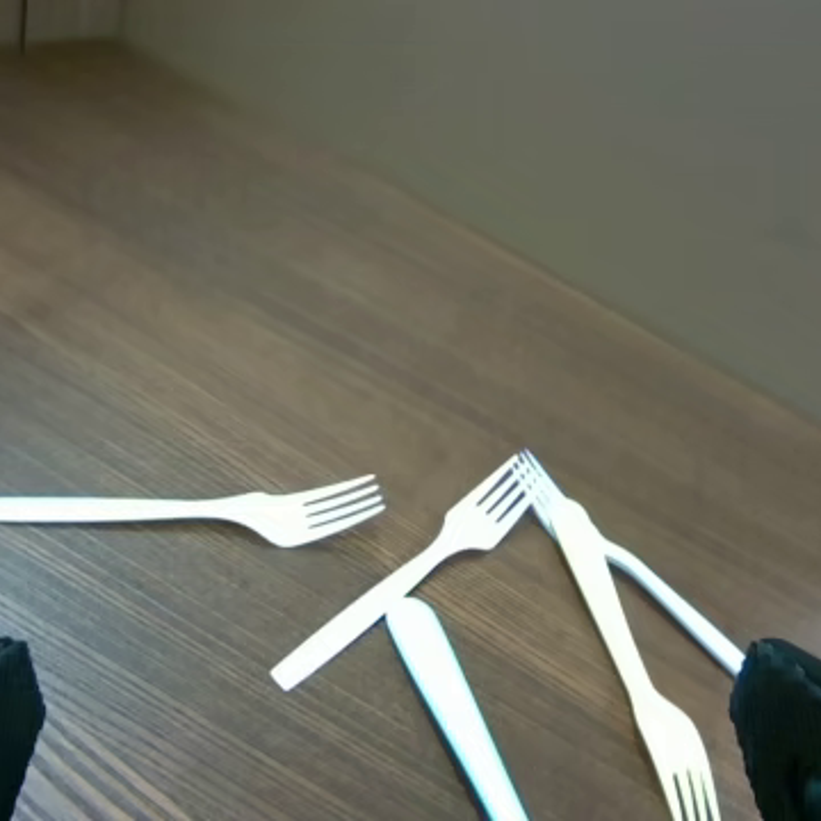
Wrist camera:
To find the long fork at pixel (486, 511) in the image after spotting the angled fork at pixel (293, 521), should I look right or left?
right
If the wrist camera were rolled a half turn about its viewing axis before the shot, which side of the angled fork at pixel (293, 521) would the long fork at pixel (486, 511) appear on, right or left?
left
